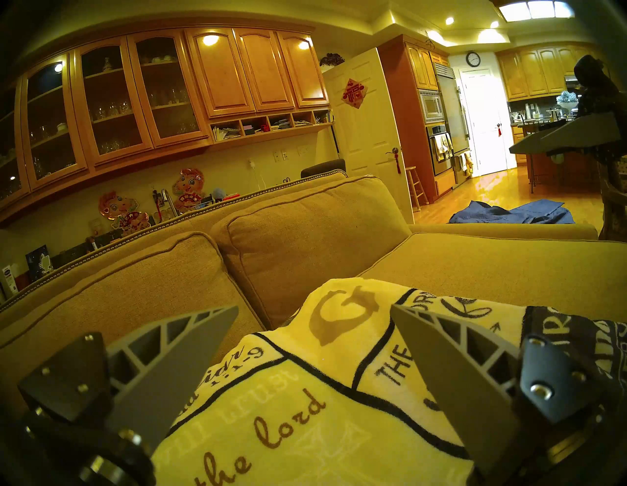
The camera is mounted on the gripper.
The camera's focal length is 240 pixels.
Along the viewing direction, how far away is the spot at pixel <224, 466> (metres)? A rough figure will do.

Its depth is about 0.19 metres.

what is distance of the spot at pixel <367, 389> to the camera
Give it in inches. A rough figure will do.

10 inches from the camera.

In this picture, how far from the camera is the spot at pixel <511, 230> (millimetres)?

640 millimetres from the camera.

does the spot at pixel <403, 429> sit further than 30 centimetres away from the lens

no

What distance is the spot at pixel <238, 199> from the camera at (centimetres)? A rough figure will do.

79 centimetres from the camera.

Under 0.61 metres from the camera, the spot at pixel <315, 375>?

yes

